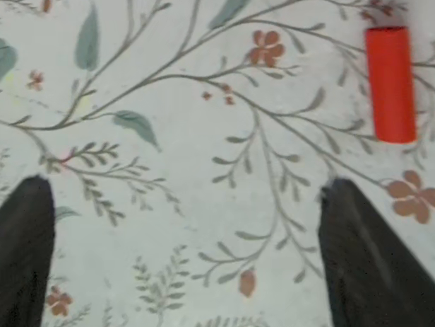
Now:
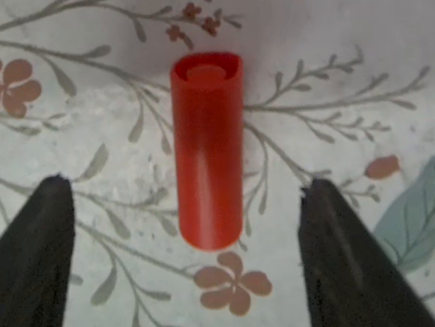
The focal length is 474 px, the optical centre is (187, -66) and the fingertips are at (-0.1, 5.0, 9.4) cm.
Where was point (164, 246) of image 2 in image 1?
[364, 163]
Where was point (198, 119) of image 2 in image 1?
[382, 68]
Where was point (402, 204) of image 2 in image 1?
out of view
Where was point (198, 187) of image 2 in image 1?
[385, 116]
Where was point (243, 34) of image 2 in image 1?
[409, 15]
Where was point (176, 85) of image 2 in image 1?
[367, 46]
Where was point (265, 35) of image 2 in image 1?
[424, 16]
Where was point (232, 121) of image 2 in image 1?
[405, 71]
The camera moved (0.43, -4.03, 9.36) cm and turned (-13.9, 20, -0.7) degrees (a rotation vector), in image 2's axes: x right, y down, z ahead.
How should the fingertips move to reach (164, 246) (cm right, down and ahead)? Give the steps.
Same point in image 1: (364, 163)
Lens distortion: small
Corrected for the turn = (364, 163) rotated by (13.9, -20, 0.7) degrees = (182, 25)
Disparity in y = 25 - 246 = -221 px
Pixels from centre = 25 - (-66) = 91 px
Depth = (focal length × move down - pixels from centre × move ahead) / disparity = (474 × (-4.03) - 91 × 9.36) / (-221) = (-1910.22 - 851.76) / (-221) = -2761.98 / (-221) = 12.5 cm
Right of the camera ≈ -0.6 cm
Down from the camera ≈ 7.7 cm
Offset = (right, down, depth) - fingertips = (-0.6, 7.7, 12.5) - (-0.1, 5.0, 9.4) = (-0.5, 2.7, 3.1) cm
Between the fingers? no
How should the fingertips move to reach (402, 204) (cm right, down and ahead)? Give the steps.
Same point in image 1: out of view, so can't triangulate
Depth by eye ≈ 12.0 cm
Right of the camera ≈ 5.5 cm
Down from the camera ≈ 6.4 cm
Offset = (right, down, depth) - fingertips = (5.5, 6.4, 12.0) - (-0.1, 5.0, 9.4) = (5.6, 1.4, 2.6) cm
Between the fingers? no
